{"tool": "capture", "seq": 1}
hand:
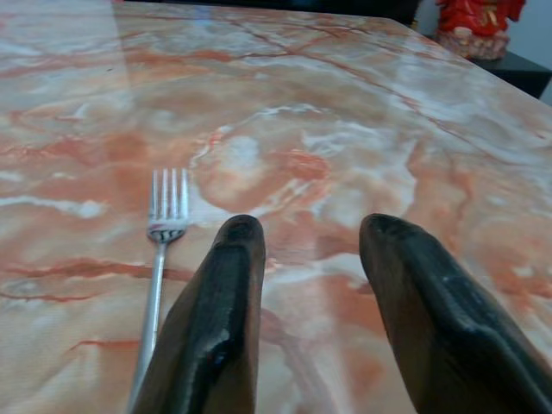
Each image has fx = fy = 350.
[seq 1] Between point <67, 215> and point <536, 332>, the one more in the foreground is point <536, 332>.
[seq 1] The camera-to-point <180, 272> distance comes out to 162 mm.
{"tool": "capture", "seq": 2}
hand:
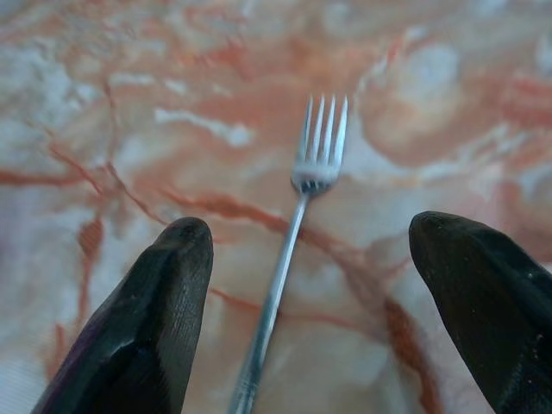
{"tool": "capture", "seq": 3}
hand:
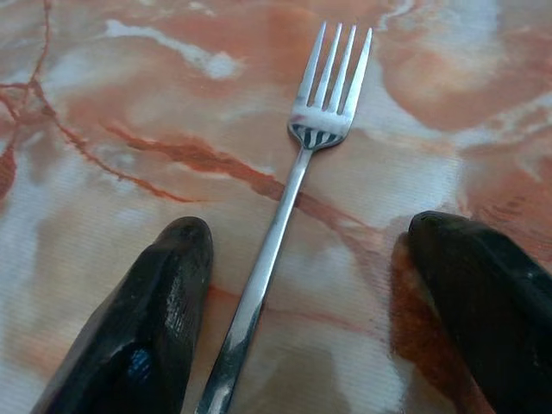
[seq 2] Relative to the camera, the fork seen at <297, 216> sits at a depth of 144 mm.
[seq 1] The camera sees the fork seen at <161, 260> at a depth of 166 mm.
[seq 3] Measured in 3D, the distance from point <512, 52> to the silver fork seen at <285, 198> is 112 mm.
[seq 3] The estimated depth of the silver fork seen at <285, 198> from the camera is 105 mm.
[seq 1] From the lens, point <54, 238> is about 174 mm away.
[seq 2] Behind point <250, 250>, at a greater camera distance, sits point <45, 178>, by 46 mm.
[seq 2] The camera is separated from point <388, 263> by 126 mm.
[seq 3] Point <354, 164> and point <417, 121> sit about 29 mm from each other.
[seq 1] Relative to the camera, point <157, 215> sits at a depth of 189 mm.
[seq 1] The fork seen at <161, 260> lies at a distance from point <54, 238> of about 58 mm.
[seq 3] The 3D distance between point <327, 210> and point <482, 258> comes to 44 mm.
